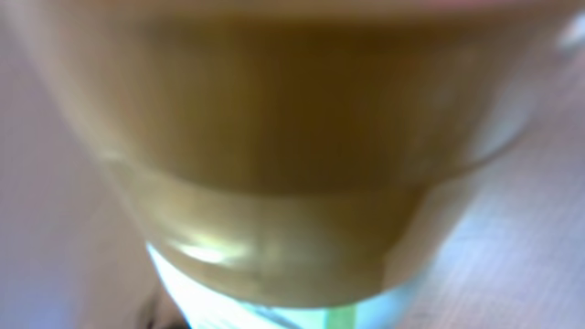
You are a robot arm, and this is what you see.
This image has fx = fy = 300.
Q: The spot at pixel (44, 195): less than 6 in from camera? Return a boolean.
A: false
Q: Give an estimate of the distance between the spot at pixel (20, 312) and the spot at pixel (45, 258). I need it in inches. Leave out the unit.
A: 2.5
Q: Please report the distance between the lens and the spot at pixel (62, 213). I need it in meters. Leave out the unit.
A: 0.316
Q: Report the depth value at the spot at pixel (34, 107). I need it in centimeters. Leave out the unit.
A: 26.7
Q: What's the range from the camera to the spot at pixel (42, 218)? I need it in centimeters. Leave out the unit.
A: 30.2
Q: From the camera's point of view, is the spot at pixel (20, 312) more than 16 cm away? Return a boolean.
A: true
